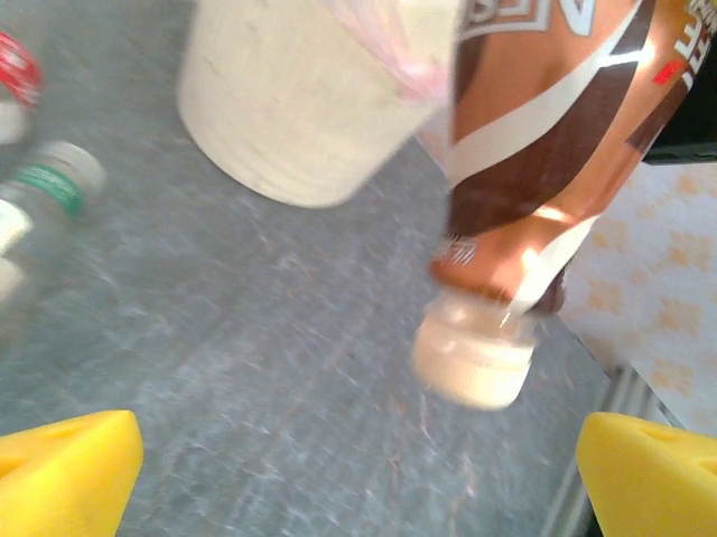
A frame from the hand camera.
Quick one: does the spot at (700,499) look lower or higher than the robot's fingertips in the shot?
lower
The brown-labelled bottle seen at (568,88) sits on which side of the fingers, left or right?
right
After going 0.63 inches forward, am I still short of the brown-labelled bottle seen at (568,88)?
yes
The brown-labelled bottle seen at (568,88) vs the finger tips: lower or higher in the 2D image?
higher
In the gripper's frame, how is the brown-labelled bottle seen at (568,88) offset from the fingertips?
right: 1.8 inches, up: 2.6 inches, forward: 1.3 inches
